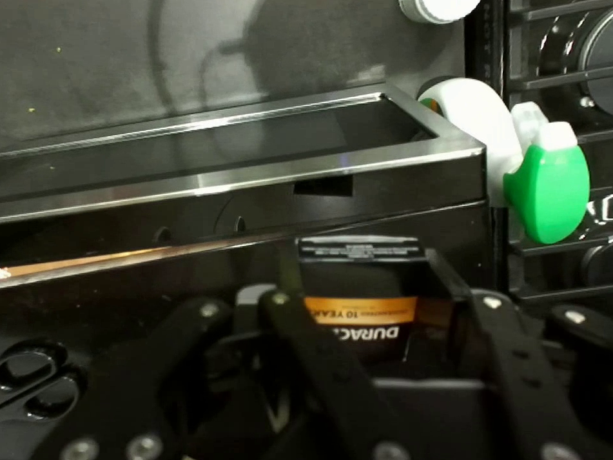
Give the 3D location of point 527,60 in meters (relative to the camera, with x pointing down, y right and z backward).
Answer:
(-0.161, 0.209, -0.465)

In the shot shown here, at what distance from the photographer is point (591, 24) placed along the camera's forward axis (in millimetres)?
473

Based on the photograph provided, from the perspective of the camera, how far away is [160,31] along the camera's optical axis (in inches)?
20.44

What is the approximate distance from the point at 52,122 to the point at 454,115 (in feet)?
1.487

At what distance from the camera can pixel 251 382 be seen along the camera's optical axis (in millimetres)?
121

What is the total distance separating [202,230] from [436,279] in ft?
0.499

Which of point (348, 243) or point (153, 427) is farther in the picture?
point (348, 243)

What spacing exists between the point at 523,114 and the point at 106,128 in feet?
1.411

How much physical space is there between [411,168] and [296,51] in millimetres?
329

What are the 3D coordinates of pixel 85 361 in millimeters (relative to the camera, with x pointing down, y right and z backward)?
(86, -145, -302)

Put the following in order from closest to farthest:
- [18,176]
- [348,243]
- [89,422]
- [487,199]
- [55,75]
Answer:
[89,422], [348,243], [487,199], [18,176], [55,75]

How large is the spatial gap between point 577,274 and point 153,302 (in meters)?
0.499

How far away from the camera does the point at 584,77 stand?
454 mm

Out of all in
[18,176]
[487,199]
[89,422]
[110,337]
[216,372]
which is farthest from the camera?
[18,176]

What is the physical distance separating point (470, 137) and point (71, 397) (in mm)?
299

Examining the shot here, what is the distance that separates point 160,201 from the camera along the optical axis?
0.258 m

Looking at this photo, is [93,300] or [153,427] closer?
[153,427]

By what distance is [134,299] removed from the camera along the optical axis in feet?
0.927

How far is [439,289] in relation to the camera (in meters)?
0.147

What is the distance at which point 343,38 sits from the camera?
525mm

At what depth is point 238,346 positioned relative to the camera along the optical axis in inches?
4.50

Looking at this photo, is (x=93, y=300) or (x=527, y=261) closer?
(x=93, y=300)

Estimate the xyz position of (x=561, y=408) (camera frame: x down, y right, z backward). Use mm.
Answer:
(30, 43, -83)
